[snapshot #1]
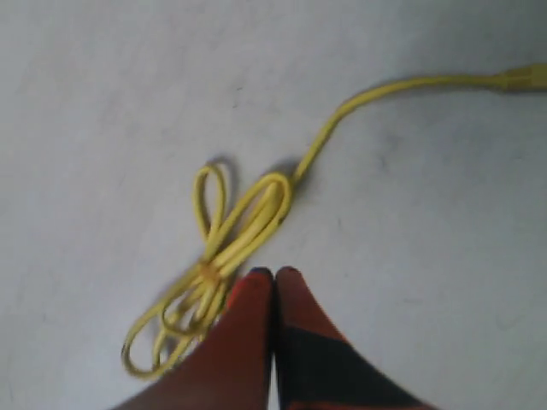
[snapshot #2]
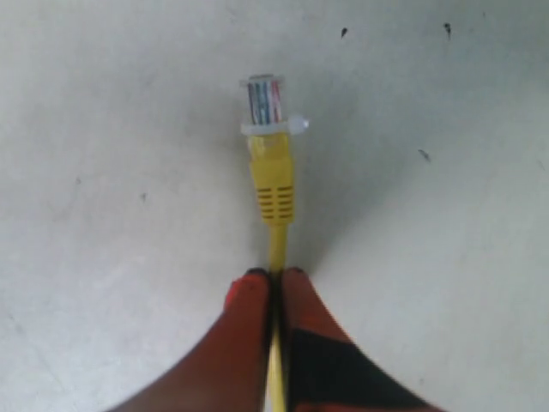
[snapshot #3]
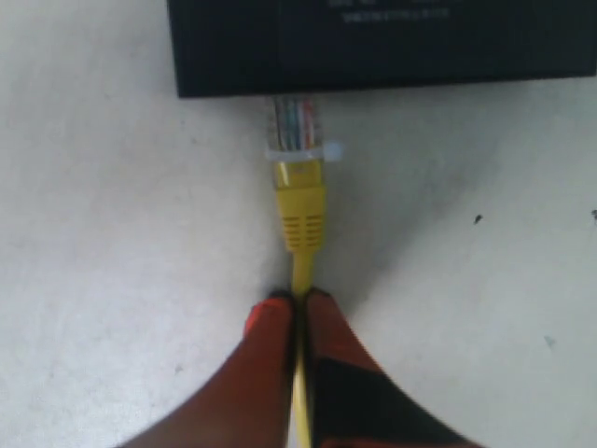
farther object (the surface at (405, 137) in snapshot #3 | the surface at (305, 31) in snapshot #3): The surface at (405, 137) in snapshot #3
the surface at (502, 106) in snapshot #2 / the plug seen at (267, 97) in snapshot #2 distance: 8.0cm
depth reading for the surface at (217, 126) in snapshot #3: 10.7cm
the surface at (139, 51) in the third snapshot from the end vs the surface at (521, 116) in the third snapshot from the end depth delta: 3.5cm
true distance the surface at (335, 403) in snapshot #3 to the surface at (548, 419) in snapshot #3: 10.5cm
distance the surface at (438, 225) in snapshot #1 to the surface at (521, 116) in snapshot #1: 6.6cm
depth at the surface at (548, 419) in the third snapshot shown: 13.9cm
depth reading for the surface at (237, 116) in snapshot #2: 12.6cm
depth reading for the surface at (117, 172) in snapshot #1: 24.3cm
